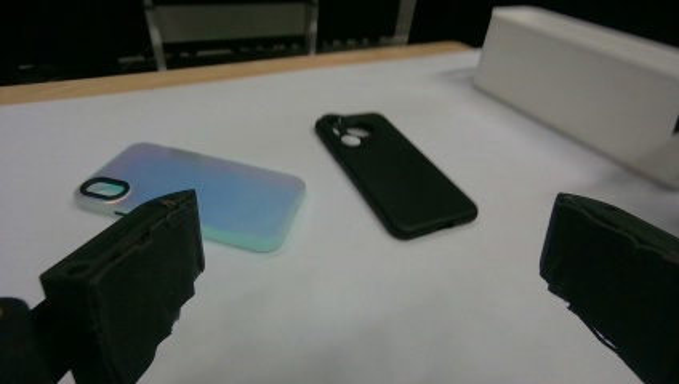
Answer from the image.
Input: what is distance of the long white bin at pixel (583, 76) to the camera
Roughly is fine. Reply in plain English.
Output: The distance from the camera to the long white bin at pixel (583, 76) is 361 millimeters.
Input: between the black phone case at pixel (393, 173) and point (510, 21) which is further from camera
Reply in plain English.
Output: Of the black phone case at pixel (393, 173) and point (510, 21), the one sitting further away is point (510, 21).
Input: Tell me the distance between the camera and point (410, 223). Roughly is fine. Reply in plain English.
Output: Point (410, 223) is at a depth of 243 millimeters.
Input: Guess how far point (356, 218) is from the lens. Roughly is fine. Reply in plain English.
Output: Along the camera's viewing axis, point (356, 218) is 254 millimeters out.
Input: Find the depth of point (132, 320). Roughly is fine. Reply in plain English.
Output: Point (132, 320) is at a depth of 64 millimeters.
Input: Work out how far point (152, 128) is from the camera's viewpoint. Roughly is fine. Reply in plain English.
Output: Relative to the camera, point (152, 128) sits at a depth of 314 millimeters.
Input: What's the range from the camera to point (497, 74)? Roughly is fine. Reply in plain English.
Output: Point (497, 74) appears at a camera distance of 444 millimeters.
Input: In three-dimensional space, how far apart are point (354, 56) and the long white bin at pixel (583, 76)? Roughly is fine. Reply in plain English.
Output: Going straight from point (354, 56) to the long white bin at pixel (583, 76) covers 335 millimeters.
